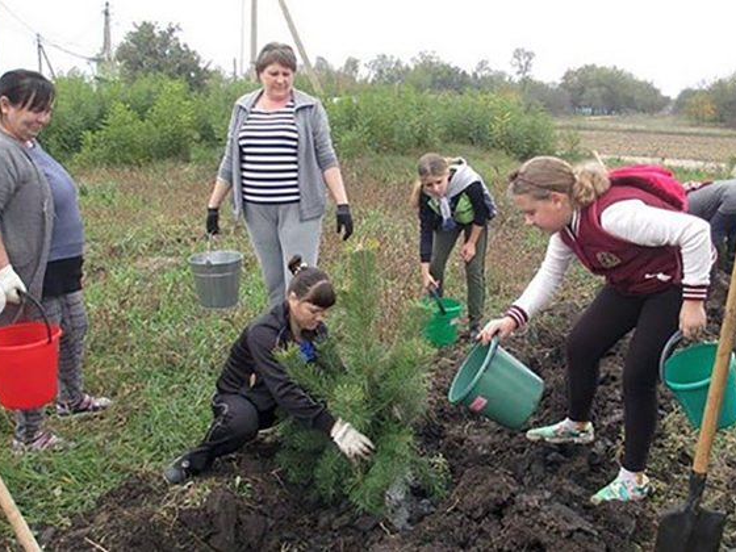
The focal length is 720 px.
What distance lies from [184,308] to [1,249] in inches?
87.9

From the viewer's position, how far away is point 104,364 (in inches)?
162

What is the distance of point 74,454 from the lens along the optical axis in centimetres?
321

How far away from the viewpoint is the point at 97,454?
3.27 metres

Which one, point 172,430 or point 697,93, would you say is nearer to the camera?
point 172,430

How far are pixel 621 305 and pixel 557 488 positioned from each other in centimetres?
77

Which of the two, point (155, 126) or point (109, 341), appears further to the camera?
point (155, 126)

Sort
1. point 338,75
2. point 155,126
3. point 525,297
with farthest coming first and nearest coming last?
point 338,75 → point 155,126 → point 525,297

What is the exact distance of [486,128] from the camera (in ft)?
48.9

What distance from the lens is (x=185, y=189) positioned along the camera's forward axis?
9915 mm

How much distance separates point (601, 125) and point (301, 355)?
122 feet

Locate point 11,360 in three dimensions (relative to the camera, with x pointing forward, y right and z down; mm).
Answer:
(2786, -1379, 328)

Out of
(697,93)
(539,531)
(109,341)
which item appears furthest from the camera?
(697,93)

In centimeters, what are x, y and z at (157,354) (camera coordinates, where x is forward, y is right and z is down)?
(425, -124, 46)

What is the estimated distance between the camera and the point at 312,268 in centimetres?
276

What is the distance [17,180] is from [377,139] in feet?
33.9

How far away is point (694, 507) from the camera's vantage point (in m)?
2.43

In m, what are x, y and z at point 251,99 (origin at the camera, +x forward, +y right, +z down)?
(4.05, -0.65, -0.99)

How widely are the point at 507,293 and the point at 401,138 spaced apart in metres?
7.69

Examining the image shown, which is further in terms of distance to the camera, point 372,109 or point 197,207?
point 372,109

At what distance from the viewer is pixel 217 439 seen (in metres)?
2.96

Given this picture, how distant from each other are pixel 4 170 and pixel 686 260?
8.60ft

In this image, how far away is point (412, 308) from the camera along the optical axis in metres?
2.73
